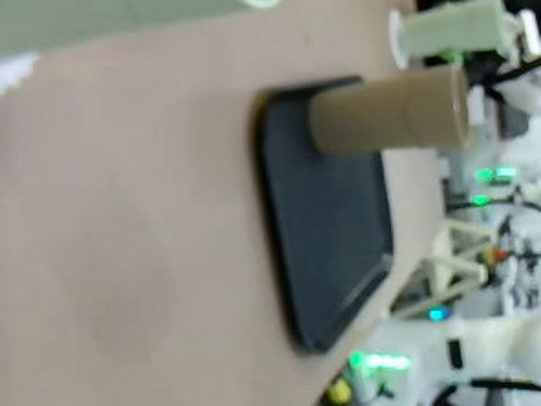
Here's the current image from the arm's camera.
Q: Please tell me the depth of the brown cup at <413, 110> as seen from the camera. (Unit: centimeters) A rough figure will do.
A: Looks like 56 cm.
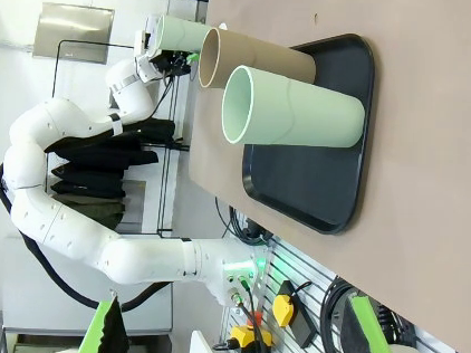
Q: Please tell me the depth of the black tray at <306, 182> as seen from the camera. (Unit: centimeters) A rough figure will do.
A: Looks like 59 cm.
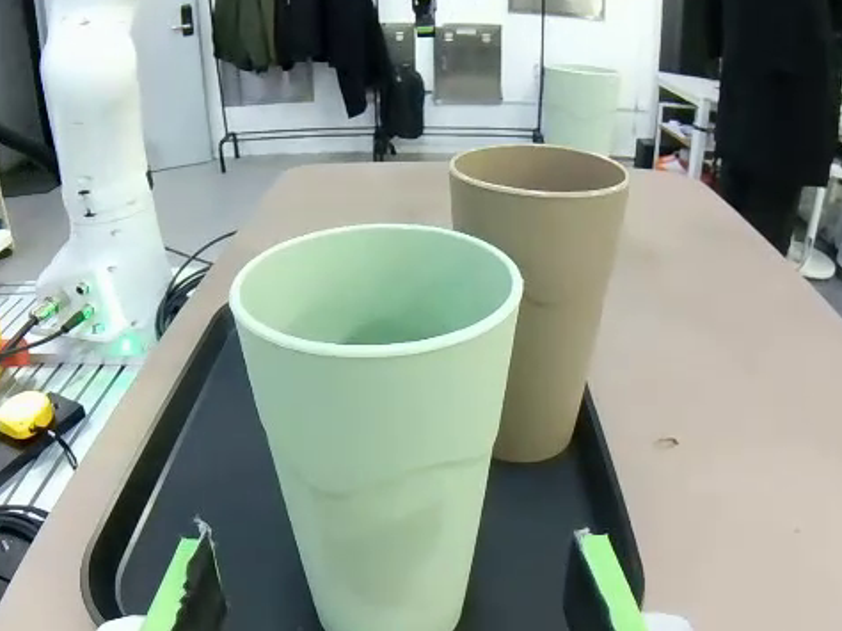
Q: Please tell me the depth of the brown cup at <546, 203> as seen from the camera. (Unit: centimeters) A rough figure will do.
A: Looks like 26 cm.
